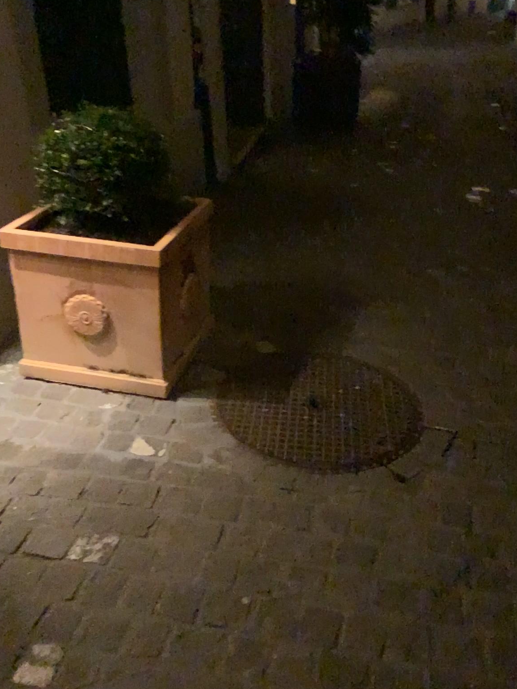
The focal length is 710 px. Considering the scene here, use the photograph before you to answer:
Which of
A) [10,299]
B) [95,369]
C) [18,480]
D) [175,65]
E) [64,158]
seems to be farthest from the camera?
[175,65]

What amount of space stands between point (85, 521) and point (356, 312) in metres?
1.58

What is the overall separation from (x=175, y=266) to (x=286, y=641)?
130 cm

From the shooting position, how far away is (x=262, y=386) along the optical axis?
8.43 ft

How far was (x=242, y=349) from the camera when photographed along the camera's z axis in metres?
2.79

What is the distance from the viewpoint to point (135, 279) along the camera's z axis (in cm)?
232

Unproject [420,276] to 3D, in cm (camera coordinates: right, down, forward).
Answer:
(79, -33, 344)

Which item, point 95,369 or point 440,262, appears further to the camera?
point 440,262

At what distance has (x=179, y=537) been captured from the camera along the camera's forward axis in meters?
1.88

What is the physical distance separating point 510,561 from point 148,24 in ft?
11.2

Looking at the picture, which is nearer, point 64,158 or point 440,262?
point 64,158

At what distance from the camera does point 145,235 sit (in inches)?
89.0

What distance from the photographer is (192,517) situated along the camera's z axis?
76.8 inches

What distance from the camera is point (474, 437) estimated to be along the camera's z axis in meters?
2.29

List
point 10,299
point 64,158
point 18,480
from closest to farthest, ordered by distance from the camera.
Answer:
point 18,480 → point 64,158 → point 10,299

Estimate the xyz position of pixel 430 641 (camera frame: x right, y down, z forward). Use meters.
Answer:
(0.38, 0.66, 1.60)

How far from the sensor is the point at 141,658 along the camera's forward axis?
1571mm

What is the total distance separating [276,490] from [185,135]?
2.84 metres

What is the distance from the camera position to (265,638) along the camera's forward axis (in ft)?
5.28

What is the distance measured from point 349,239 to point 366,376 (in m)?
1.50

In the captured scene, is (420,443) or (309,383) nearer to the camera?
(420,443)

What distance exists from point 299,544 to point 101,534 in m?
0.52

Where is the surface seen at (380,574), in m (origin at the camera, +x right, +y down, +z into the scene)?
(0.30, 0.57, 1.77)
